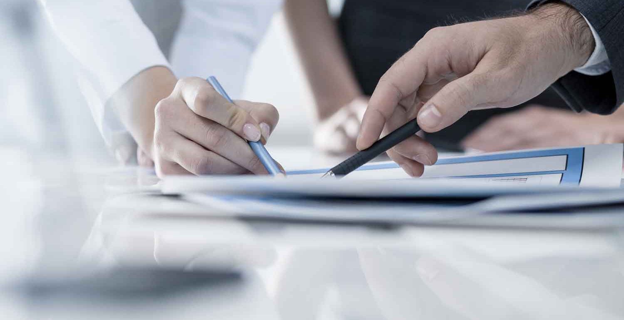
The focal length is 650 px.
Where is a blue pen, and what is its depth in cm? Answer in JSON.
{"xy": [252, 144], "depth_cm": 52.0}
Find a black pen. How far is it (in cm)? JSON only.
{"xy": [374, 149], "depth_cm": 51.8}
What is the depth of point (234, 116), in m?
0.514
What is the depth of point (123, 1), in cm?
65.9
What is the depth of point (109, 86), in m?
0.669
